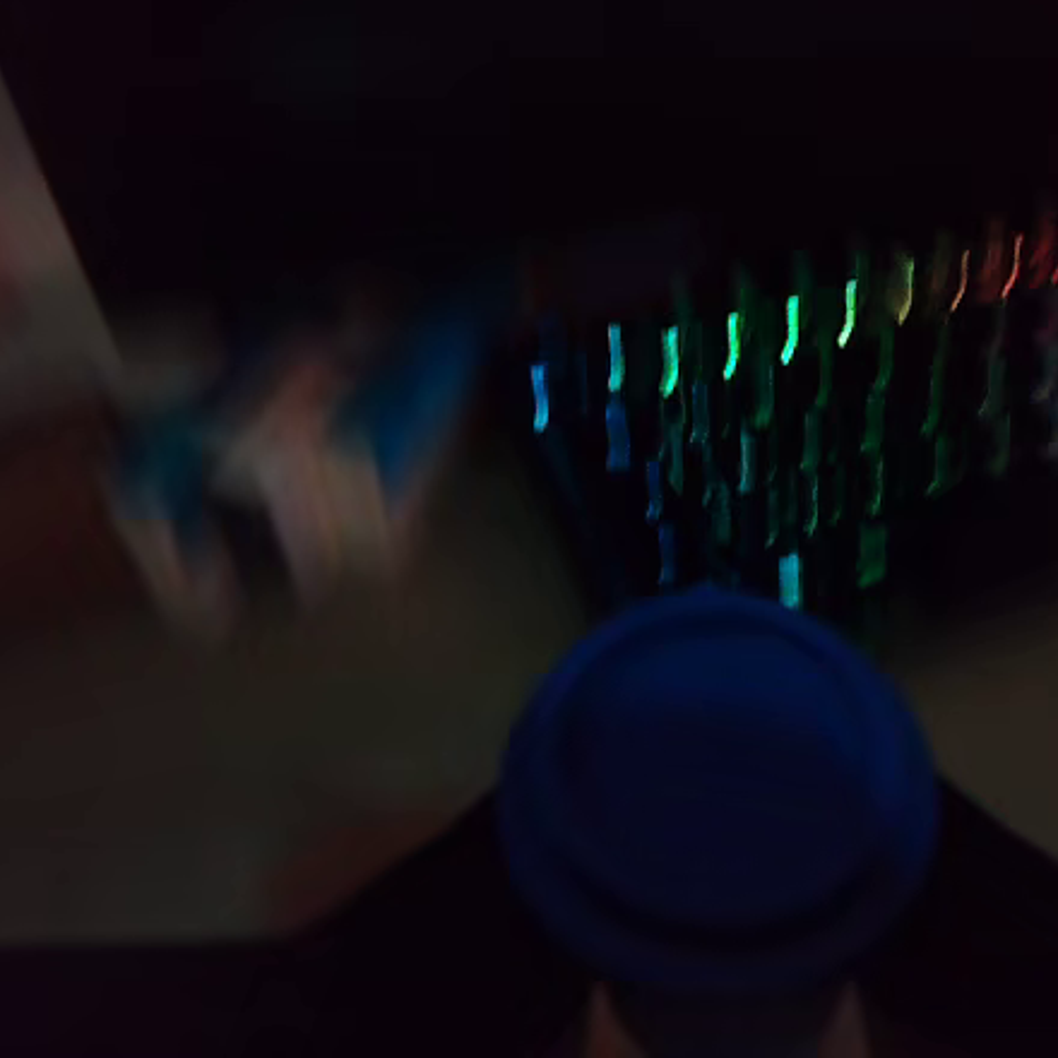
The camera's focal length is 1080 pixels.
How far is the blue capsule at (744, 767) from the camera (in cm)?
9.0
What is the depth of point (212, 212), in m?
0.193
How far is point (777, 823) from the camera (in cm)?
8.6
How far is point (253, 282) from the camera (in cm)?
20.6
